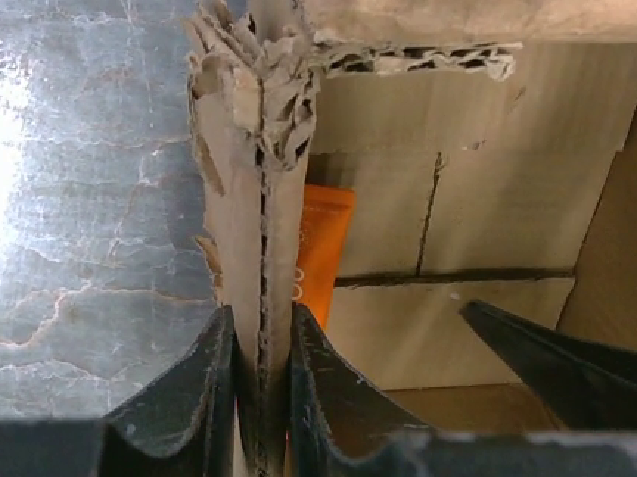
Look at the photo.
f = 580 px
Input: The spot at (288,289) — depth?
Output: 4.4 inches
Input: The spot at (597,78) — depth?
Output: 10.8 inches
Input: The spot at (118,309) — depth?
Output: 12.3 inches
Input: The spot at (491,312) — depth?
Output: 9.2 inches
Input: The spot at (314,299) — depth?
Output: 11.5 inches
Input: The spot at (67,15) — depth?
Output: 10.4 inches
